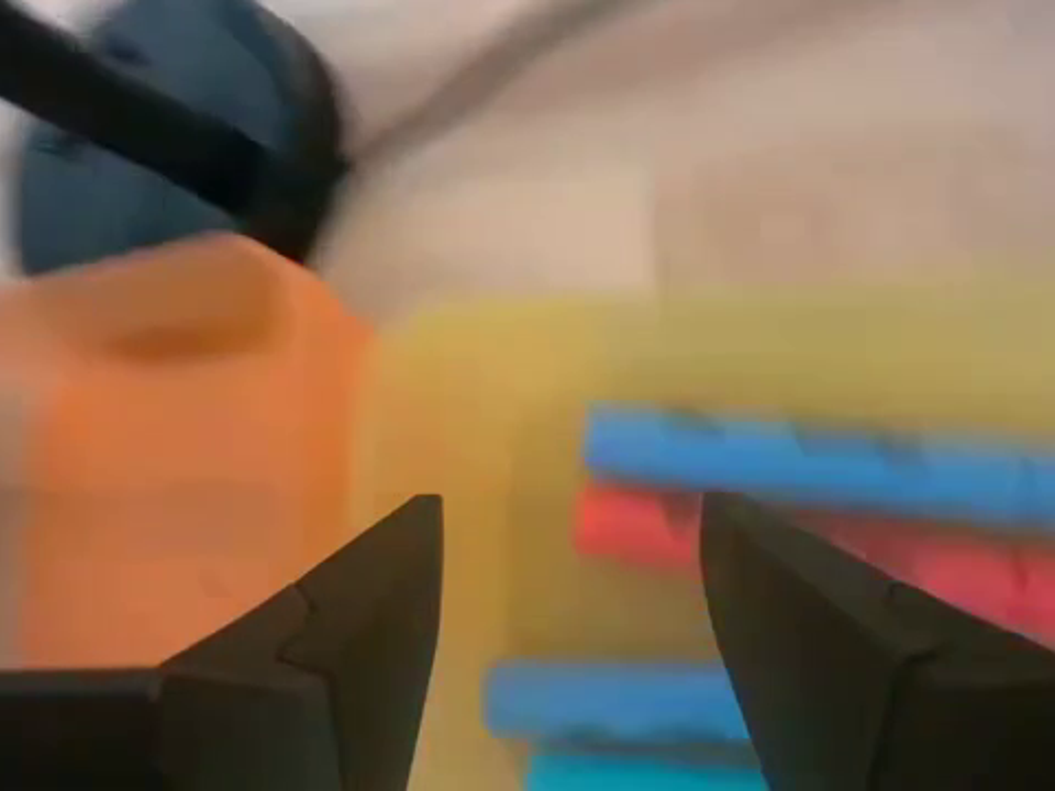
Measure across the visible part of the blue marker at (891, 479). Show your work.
Physical span ≈ 1.7 cm
Edge pixels: (888, 513), (896, 439)
Apparent span = √((896 − 888)² + (513 − 439)²) = 74 px
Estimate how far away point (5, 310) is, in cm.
21.0
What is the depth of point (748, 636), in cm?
8.9
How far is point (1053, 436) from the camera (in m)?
0.160
